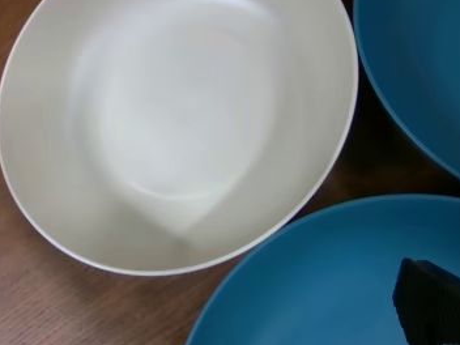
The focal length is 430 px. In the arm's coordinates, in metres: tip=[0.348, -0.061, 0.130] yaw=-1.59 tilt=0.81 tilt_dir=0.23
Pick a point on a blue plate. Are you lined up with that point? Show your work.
Blue plate: pixel (299, 305)
Where the gripper would land, going straight down: (261, 278)
Error right in the image ≈ 0.015 m
Error up in the image ≈ -0.012 m
Image right, in the arm's axes = (cos(yaw), sin(yaw)) = (cos(-1.59), sin(-1.59)) = (-0.019, -1.000)
Image up, in the arm's axes = (-sin(yaw), cos(yaw)) = (1.000, -0.019)
Move = error right × image right + error up × image up = 0.015 × (-0.019, -1.000) + (-0.012) × (1.000, -0.019) = (-0.012, -0.015) m
Target = tip + move = (0.348, -0.061) + (-0.012, -0.015) = (0.336, -0.076) m
Distance to move = √((-0.012)² + (-0.015)²) = 0.019 m
Lined up (within 0.02 m)? 0.019 < 0.02, so yes
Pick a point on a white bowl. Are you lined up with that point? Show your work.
White bowl: pixel (179, 80)
Where the gripper would land, going straight down: (261, 278)
Error right in the image ≈ -0.053 m
Error up in the image ≈ 0.121 m
Image right, in the arm's axes = (cos(yaw), sin(yaw)) = (cos(-1.59), sin(-1.59)) = (-0.019, -1.000)
Image up, in the arm's axes = (-sin(yaw), cos(yaw)) = (1.000, -0.019)
Move = error right × image right + error up × image up = -0.053 × (-0.019, -1.000) + 0.121 × (1.000, -0.019) = (0.122, 0.051) m
Target = tip + move = (0.348, -0.061) + (0.122, 0.051) = (0.470, -0.010) m
Distance to move = √(0.122² + 0.051²) = 0.132 m
Lined up (within 0.02 m)? 0.132 ≥ 0.02, so no
